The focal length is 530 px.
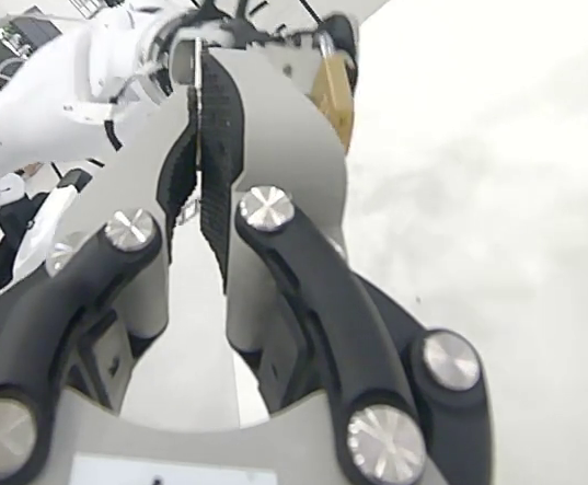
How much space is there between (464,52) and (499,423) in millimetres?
313

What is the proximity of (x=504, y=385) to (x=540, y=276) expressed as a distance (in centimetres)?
6.1

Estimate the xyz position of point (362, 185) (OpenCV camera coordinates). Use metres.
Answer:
(0.062, -0.049, 0.459)

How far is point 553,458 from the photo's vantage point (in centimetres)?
26.4

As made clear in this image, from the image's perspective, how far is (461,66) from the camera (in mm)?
464

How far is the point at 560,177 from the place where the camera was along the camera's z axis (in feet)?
1.116

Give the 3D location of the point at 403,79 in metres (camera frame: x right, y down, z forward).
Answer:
(0.113, -0.156, 0.511)

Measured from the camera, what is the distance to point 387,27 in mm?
592

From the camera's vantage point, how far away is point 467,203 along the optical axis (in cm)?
37.8

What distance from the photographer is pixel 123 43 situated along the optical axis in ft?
1.144

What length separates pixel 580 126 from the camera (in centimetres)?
35.2

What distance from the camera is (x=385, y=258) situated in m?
0.396

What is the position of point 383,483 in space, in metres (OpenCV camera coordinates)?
(0.010, 0.026, 0.069)

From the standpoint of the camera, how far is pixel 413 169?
0.430 metres
